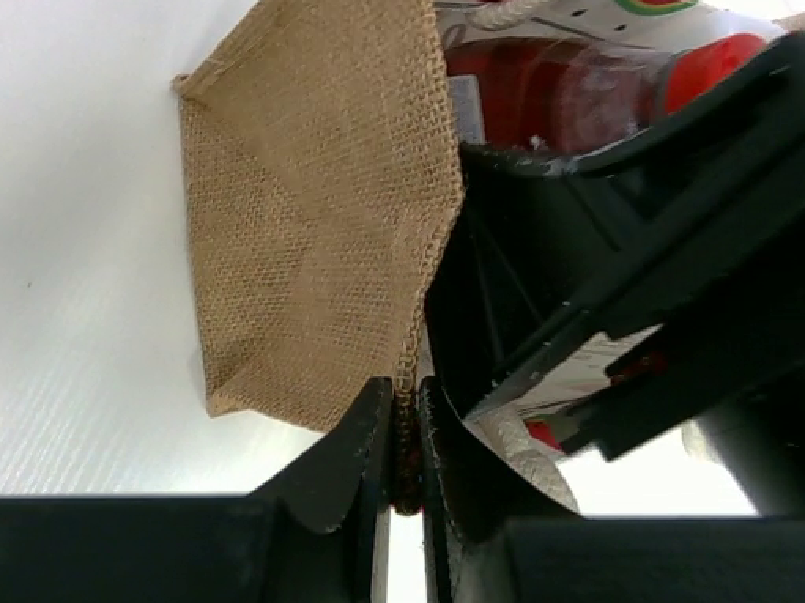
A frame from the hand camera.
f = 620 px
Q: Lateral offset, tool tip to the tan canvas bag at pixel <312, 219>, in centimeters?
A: 2.8 to the left
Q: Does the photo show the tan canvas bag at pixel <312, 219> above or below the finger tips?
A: above
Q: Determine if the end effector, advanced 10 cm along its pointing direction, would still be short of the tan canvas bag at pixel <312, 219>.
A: no
